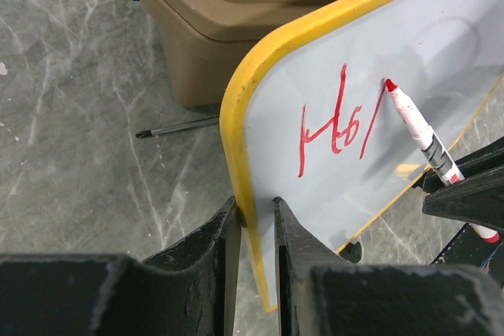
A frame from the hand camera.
(1) Which direction word would guide someone correctly about where the word at (349, 133) is relative to the marker at (430, 143), left or right?
Solution: left
(2) With a horizontal ruler's zero at the left edge of the photo, which has the smaller reading, the marker at (430, 143) or the word at (349, 133)?
Solution: the word
